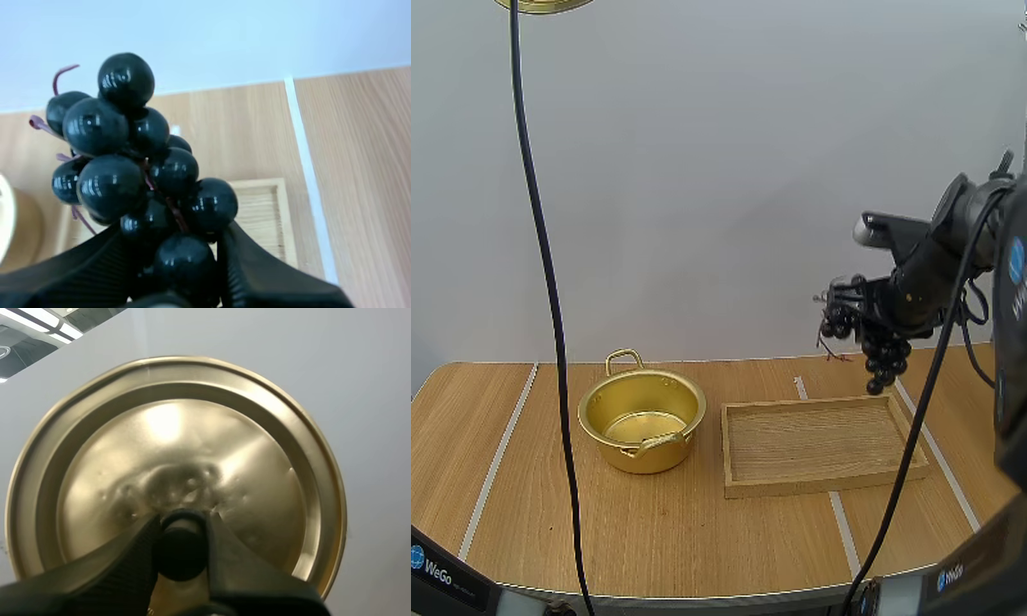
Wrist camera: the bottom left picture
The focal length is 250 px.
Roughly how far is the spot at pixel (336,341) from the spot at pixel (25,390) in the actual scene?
~14.9 in
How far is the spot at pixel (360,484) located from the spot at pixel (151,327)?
~13.1 in
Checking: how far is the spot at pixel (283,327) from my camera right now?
~11.9 in
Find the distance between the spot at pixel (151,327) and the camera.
~11.6 in
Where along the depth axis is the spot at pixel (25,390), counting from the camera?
~11.4 in
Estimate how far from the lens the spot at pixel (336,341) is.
~12.0 in
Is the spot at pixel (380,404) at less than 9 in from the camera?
No
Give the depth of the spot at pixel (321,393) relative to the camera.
~12.2 in
